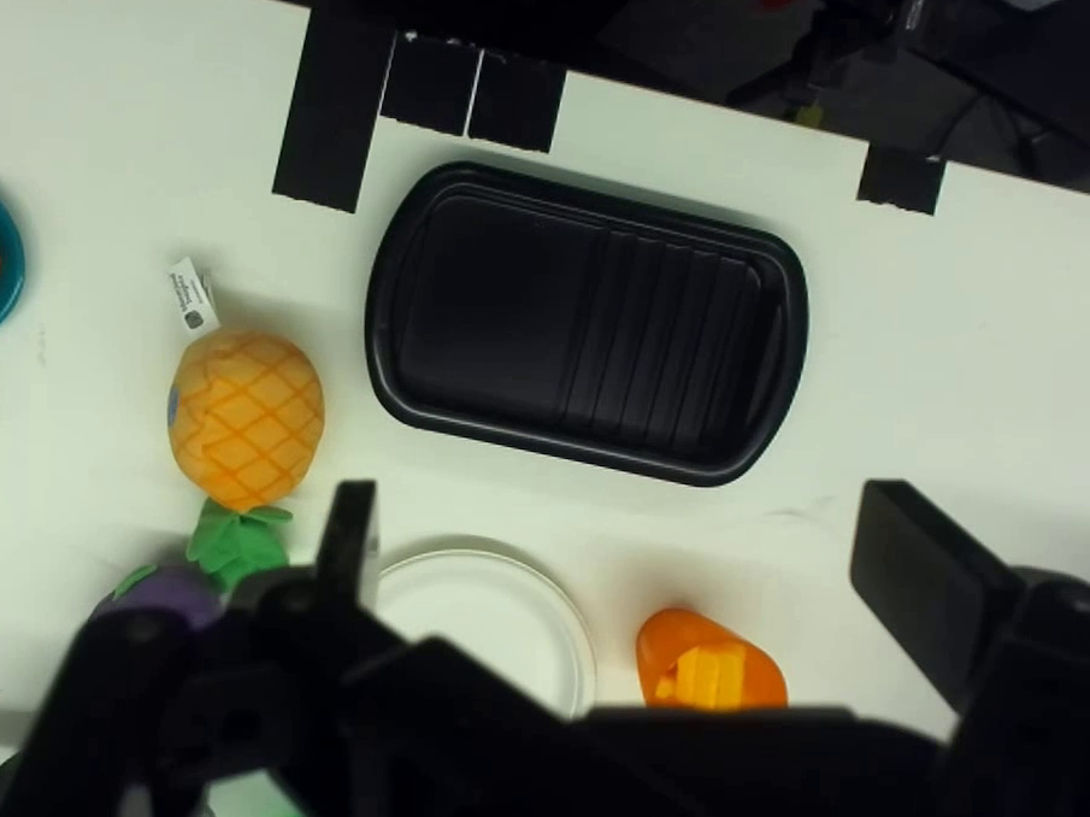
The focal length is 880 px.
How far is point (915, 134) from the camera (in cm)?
122.3
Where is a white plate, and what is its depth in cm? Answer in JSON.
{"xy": [495, 612], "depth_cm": 56.3}
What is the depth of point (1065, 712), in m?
0.087
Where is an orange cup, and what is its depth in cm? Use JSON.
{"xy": [669, 636], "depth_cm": 53.2}
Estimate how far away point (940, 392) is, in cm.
55.5
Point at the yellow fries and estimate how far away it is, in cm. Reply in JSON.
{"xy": [711, 677], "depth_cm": 50.3}
